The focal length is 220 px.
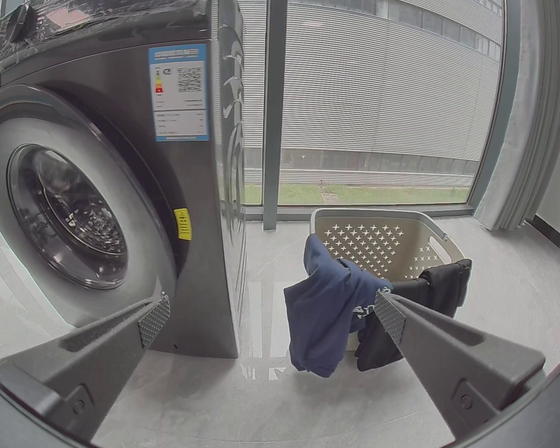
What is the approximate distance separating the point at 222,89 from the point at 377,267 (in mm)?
727

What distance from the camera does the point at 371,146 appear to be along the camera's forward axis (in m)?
1.079

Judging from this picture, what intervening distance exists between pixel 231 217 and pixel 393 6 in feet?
3.980

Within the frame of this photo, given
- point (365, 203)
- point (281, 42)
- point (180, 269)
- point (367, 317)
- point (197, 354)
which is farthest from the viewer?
point (365, 203)

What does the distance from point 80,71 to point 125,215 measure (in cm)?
19.5

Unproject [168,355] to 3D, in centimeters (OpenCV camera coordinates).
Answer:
(-31.7, 39.7, 56.5)

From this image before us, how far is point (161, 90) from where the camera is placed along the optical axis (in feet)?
0.645

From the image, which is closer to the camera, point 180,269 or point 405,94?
point 180,269

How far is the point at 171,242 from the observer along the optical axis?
1.030 feet

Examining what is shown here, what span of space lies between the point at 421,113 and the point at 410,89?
0.159 meters

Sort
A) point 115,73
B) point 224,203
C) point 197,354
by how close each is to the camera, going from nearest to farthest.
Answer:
point 115,73 → point 224,203 → point 197,354

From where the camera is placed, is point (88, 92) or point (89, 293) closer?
point (88, 92)

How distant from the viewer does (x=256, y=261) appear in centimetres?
93.0

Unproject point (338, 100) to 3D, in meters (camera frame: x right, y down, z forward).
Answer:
(0.286, -0.575, 0.929)

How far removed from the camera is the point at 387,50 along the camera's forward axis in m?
0.796

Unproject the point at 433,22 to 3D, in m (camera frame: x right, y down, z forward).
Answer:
(0.826, -0.986, 0.699)

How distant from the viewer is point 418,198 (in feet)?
4.312

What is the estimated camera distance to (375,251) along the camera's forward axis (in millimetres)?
707

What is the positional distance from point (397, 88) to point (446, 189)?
80.4cm

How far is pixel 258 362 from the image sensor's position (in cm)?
58.8

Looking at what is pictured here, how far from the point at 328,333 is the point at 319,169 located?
86.7cm

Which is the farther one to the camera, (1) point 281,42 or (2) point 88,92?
(1) point 281,42

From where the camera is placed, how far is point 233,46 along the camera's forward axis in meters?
0.271
